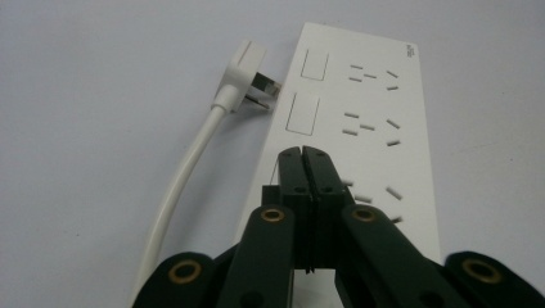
camera range to point x=230, y=98: 6.2 inches
camera range to the power strip seen at x=359, y=121: 6.0 inches
camera range to point x=384, y=116: 6.2 inches
camera range to point x=154, y=98: 7.3 inches
camera range to point x=454, y=248: 5.6 inches
camera range to point x=215, y=113: 5.9 inches
point x=330, y=107 range from camera: 6.2 inches
viewer distance to point x=70, y=159: 6.1 inches
